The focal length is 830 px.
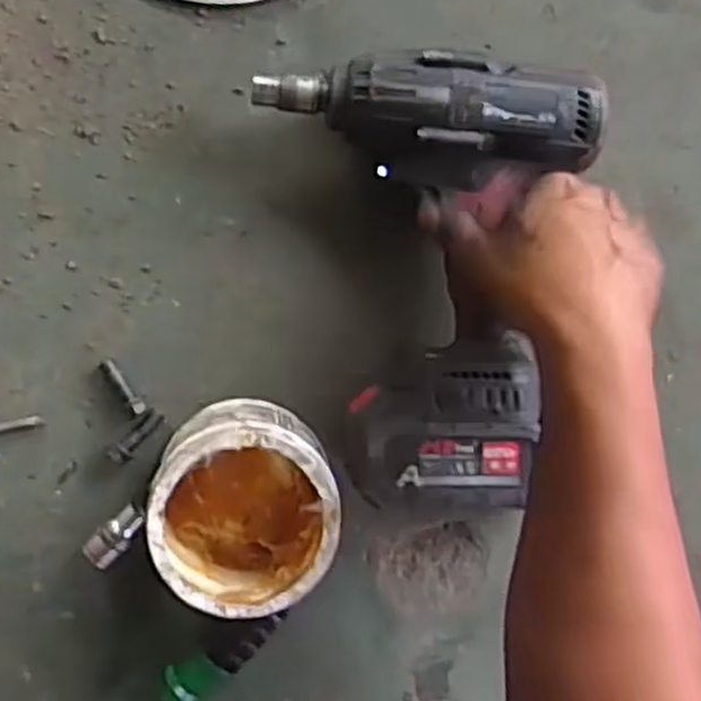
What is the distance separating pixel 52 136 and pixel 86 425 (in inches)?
6.92

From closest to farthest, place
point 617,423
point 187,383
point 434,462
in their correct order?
point 617,423, point 434,462, point 187,383

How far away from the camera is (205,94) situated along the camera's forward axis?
0.495m

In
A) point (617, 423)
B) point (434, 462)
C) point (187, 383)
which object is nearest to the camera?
point (617, 423)

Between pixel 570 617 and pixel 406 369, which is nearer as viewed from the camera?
pixel 570 617

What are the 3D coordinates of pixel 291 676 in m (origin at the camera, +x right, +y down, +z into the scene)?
(-0.038, 0.210, 0.556)

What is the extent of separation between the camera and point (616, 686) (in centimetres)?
37.5

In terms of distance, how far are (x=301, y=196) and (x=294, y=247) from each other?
3.3cm

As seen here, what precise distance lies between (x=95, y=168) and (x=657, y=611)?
38.4 centimetres

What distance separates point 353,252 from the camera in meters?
0.510

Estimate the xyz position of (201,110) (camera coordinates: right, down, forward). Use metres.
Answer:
(-0.091, -0.147, 0.495)

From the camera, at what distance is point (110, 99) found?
1.605 ft

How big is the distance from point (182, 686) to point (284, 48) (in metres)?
0.393

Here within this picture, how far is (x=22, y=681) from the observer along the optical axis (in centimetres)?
52.9

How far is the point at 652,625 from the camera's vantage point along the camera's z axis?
365mm

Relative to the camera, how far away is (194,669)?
52.2 cm

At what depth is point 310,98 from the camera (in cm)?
46.2

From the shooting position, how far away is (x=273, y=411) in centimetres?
49.9

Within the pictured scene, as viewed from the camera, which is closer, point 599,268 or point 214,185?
point 599,268

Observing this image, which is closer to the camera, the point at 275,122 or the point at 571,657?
the point at 571,657

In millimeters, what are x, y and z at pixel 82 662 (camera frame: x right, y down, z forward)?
(-167, 192, 535)

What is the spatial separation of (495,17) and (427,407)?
0.253m

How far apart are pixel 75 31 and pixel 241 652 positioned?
0.382 metres
